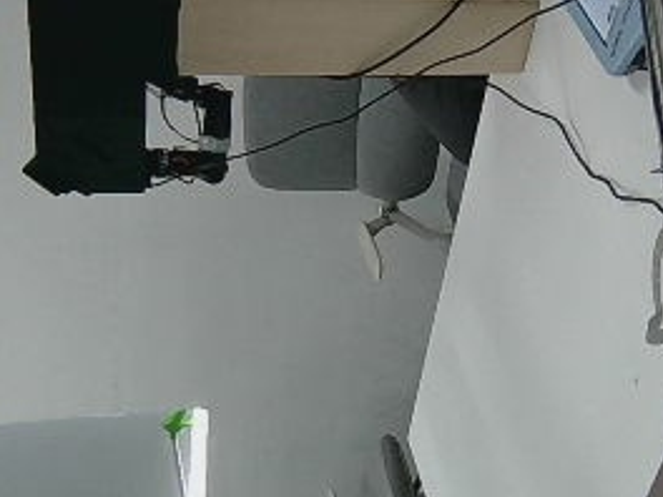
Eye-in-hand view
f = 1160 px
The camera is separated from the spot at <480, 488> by 152 cm.
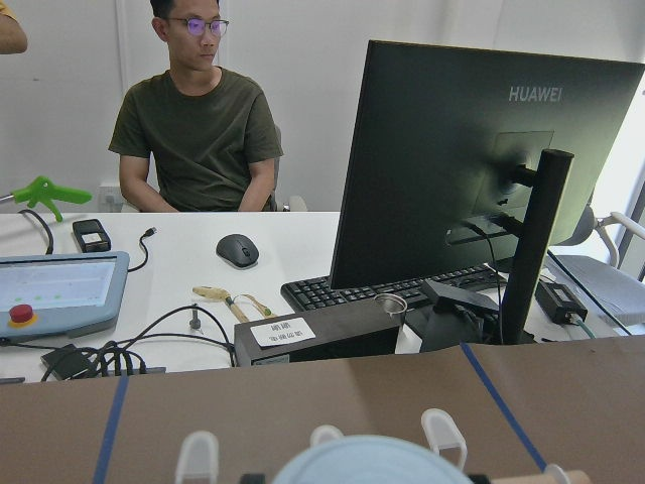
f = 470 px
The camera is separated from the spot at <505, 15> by 166 cm.
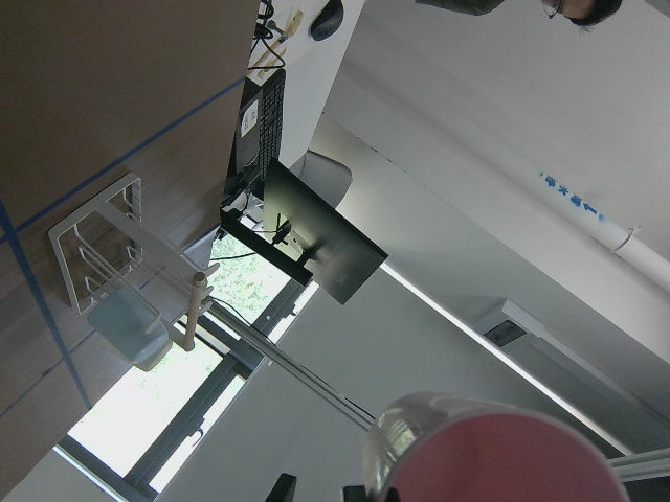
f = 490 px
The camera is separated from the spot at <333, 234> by 106 cm.
